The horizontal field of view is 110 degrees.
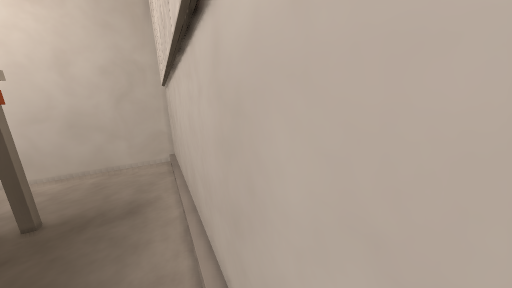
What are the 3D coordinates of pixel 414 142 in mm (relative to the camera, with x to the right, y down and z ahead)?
(82, -1, 93)

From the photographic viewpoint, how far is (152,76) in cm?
194.2

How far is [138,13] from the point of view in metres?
1.796

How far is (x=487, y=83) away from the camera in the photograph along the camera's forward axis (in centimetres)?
7.0

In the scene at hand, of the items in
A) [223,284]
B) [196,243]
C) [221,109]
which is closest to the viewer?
[221,109]

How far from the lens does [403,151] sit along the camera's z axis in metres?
0.098

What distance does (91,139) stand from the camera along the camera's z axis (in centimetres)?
179.1

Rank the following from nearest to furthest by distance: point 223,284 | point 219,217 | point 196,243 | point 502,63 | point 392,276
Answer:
point 502,63 → point 392,276 → point 219,217 → point 223,284 → point 196,243

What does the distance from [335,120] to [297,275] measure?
0.183 meters

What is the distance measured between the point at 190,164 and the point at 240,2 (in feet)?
2.736

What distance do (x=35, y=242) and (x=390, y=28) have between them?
1531mm

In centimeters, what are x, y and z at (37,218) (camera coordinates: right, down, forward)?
(-122.8, 41.9, 101.3)

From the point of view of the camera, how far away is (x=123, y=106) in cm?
186.7

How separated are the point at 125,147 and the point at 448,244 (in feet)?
7.801

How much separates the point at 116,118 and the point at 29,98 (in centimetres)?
60.9

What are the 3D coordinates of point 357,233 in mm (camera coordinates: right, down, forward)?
(73, 64, 130)

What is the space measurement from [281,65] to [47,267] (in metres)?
1.221

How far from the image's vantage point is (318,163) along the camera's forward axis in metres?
0.153

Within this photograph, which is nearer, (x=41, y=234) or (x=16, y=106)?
(x=41, y=234)

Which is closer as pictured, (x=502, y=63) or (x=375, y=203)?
(x=502, y=63)

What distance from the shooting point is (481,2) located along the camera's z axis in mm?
69

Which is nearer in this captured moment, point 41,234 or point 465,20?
point 465,20

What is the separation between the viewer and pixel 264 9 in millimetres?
189
